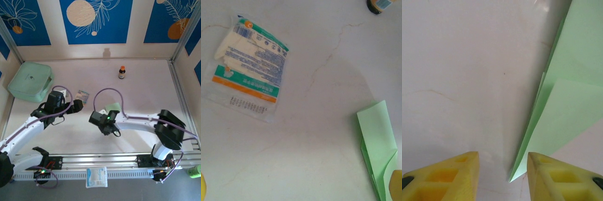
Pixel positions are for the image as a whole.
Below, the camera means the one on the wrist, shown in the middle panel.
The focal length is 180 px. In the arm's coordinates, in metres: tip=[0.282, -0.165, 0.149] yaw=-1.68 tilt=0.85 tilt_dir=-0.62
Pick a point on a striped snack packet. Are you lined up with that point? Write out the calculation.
Striped snack packet: pixel (249, 74)
Spot straight below the gripper: (238, 171)
Error right in the image ~ 0.003 m
Error up in the image ~ 0.117 m
Image right, in the arm's axes = (cos(yaw), sin(yaw)) = (cos(-1.68), sin(-1.68)) = (-0.109, -0.994)
Image up, in the arm's axes = (-sin(yaw), cos(yaw)) = (0.994, -0.109)
Move = error right * image right + error up * image up = 0.003 * (-0.109, -0.994) + 0.117 * (0.994, -0.109) = (0.116, -0.016) m
New position = tip + move = (0.282, -0.165) + (0.116, -0.016) = (0.398, -0.181) m
Distance to move = sqrt(0.116**2 + (-0.016)**2) = 0.117 m
Lined up (within 0.02 m)? 0.117 >= 0.02, so no
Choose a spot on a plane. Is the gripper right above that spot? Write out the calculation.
Plane: pixel (377, 149)
Spot straight below the gripper: (238, 171)
Error right in the image ~ 0.234 m
Error up in the image ~ 0.029 m
Image right, in the arm's axes = (cos(yaw), sin(yaw)) = (cos(-1.68), sin(-1.68)) = (-0.109, -0.994)
Image up, in the arm's axes = (-sin(yaw), cos(yaw)) = (0.994, -0.109)
Move = error right * image right + error up * image up = 0.234 * (-0.109, -0.994) + 0.029 * (0.994, -0.109) = (0.003, -0.236) m
New position = tip + move = (0.282, -0.165) + (0.003, -0.236) = (0.285, -0.401) m
Distance to move = sqrt(0.003**2 + (-0.236)**2) = 0.236 m
Lined up (within 0.02 m)? 0.236 >= 0.02, so no
